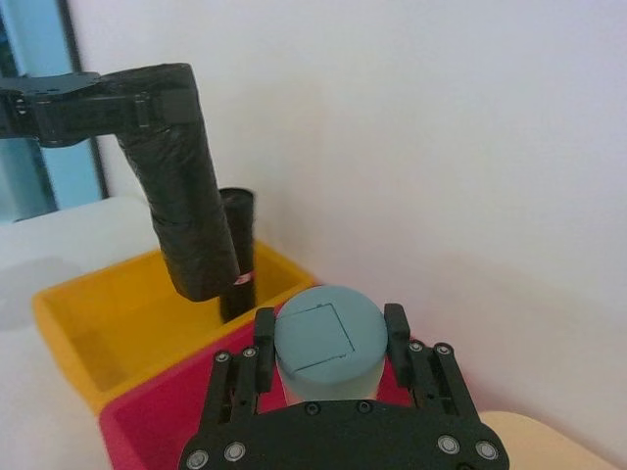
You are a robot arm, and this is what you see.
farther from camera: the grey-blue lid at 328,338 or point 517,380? point 517,380
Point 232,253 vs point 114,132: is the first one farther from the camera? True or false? true
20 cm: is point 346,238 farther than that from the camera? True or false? true
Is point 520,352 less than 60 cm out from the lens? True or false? true
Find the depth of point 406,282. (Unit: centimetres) 35.8 cm
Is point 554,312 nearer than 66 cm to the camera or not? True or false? true
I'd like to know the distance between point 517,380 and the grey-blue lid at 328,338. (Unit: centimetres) 23.3 cm
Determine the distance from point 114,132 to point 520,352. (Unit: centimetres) 32.3 cm
